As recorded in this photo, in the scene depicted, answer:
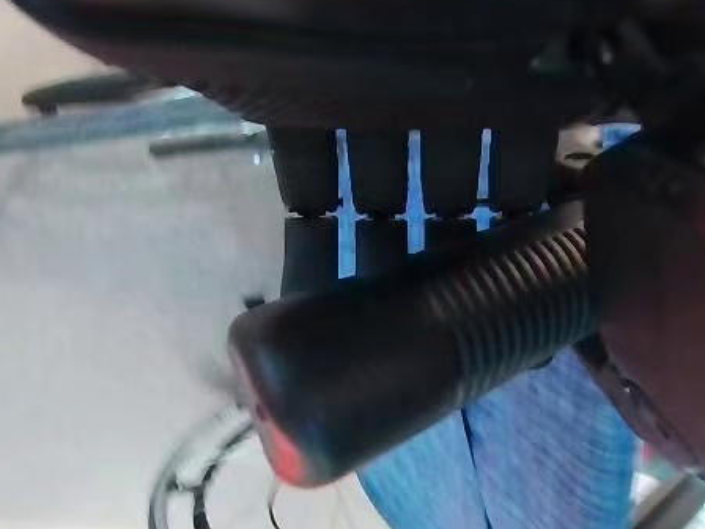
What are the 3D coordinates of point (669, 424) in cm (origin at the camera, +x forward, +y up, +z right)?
(7.7, -2.8, 5.5)

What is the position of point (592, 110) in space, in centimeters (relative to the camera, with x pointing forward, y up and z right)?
(6.5, 2.2, 3.4)

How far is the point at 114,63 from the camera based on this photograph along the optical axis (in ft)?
0.194

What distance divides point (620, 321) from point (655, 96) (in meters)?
0.037

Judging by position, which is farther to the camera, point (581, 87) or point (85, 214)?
point (85, 214)

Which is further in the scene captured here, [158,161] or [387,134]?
[158,161]

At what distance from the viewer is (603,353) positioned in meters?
0.089

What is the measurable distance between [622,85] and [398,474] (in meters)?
0.387

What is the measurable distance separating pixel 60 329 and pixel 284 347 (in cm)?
76.0

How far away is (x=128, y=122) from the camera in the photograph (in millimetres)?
377

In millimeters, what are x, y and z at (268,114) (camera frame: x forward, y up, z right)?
(72, 22, -12)

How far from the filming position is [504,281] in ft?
0.269

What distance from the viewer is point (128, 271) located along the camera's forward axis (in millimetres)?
748

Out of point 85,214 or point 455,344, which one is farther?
point 85,214

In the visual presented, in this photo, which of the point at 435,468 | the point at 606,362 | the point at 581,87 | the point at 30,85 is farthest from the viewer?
the point at 30,85

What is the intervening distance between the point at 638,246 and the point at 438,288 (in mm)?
32

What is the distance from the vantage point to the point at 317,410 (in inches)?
2.69

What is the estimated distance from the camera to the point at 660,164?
58 mm

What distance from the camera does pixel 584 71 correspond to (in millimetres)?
60

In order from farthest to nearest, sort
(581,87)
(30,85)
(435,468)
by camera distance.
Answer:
(30,85), (435,468), (581,87)

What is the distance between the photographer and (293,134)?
10.2 cm

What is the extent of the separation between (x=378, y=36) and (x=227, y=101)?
2.2 cm

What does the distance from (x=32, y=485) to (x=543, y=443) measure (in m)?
0.793
